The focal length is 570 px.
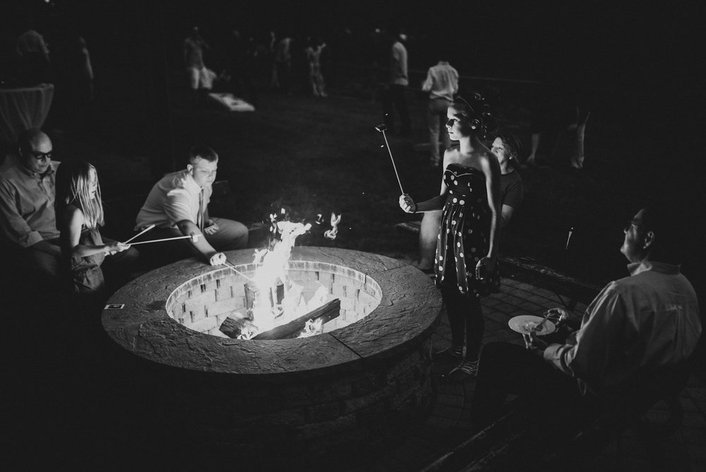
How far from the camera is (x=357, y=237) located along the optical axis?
791 cm

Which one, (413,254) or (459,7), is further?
(459,7)

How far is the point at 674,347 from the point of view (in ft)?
9.13

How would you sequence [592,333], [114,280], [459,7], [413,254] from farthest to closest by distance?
1. [459,7]
2. [413,254]
3. [114,280]
4. [592,333]

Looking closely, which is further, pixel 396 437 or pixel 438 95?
pixel 438 95

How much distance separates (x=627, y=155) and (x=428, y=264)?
895cm

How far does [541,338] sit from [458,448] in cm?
108

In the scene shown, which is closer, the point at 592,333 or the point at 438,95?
the point at 592,333

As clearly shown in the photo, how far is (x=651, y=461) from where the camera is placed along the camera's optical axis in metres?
3.14

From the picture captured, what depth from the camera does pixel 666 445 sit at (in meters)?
3.73

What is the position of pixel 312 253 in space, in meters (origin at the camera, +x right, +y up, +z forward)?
(-0.37, -0.16, 5.26)

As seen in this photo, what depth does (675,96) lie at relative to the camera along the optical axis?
666 inches

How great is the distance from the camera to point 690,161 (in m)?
12.9

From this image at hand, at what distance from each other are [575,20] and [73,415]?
2352cm

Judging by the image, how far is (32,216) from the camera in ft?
17.6

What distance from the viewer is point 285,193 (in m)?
9.69

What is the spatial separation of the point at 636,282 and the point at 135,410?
10.4 feet

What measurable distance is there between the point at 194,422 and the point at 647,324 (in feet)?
8.36

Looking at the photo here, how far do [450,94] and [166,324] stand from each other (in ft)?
29.9

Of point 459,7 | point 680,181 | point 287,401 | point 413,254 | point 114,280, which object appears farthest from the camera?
point 459,7

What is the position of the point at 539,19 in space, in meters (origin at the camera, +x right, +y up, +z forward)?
(8.24, 9.55, 25.28)

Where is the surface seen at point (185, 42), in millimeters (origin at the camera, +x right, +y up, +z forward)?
(-5743, 6638, 19625)

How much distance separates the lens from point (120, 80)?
2388 centimetres
